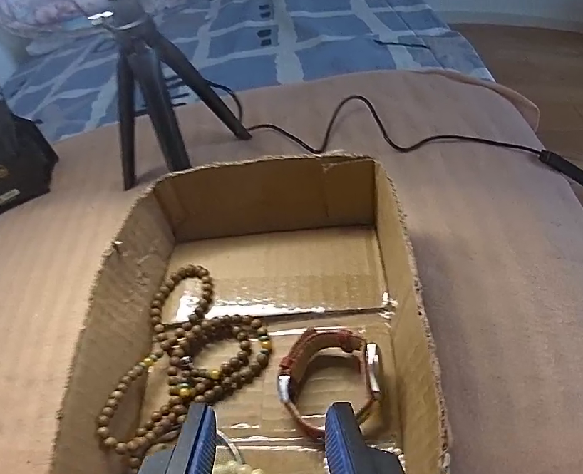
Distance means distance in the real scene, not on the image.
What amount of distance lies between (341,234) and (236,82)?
1.109 ft

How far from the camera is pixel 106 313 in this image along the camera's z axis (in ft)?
0.79

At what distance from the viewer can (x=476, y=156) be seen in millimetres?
370

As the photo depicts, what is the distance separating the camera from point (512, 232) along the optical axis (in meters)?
0.30

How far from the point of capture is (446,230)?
31.4cm

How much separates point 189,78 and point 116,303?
0.684ft

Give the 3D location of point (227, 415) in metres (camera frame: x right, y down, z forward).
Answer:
(-0.036, 0.101, 0.233)

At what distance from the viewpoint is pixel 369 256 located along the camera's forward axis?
296mm

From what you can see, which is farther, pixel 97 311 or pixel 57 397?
pixel 57 397

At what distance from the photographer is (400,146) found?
1.272ft

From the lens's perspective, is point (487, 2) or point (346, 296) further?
point (487, 2)

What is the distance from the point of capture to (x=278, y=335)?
10.46 inches

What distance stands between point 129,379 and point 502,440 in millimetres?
218

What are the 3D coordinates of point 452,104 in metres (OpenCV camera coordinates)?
(0.171, -0.145, 0.432)

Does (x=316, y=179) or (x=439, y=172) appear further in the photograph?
(x=439, y=172)

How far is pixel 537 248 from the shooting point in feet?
0.96

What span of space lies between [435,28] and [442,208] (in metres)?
0.44

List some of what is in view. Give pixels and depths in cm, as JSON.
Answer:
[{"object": "brown-strapped watch", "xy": [337, 378], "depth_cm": 23.9}, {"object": "open cardboard box", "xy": [394, 229], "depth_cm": 25.0}, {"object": "black tripod", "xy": [157, 100], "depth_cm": 31.5}]
